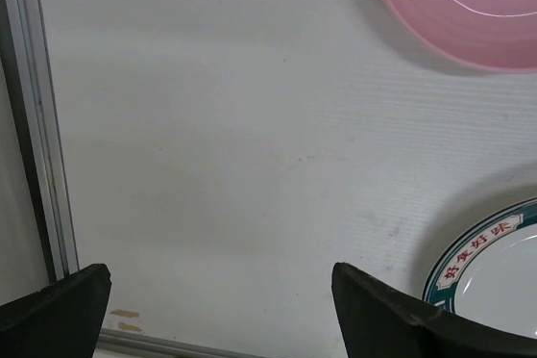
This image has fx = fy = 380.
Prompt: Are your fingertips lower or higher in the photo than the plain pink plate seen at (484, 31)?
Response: lower

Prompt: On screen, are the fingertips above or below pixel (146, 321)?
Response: above

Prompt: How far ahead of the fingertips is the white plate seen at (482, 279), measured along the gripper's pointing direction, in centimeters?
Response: 7

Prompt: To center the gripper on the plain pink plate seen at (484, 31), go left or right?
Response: right

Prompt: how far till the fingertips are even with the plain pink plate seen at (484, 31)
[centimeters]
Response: 15

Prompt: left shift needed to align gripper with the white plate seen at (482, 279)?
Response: no

